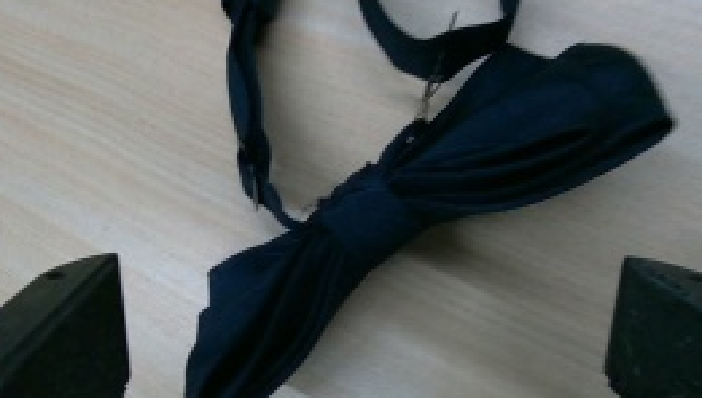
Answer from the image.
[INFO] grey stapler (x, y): not in view
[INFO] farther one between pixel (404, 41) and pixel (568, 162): pixel (404, 41)
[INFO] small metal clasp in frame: yep
